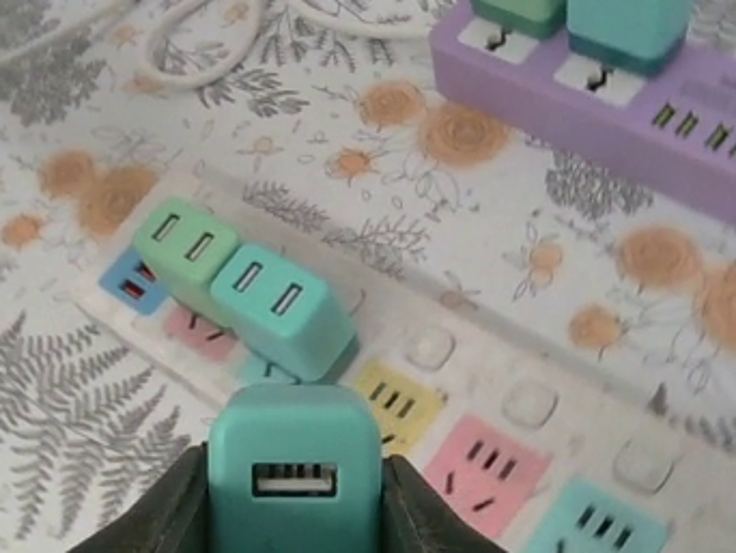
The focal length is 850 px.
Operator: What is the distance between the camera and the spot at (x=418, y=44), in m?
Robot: 0.435
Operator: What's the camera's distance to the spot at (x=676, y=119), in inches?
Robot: 13.4
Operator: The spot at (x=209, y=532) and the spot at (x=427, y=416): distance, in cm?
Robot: 18.5
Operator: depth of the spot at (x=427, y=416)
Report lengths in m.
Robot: 0.297
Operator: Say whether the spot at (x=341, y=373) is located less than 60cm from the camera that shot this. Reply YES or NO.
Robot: YES
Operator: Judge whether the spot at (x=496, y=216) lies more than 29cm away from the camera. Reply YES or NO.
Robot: YES
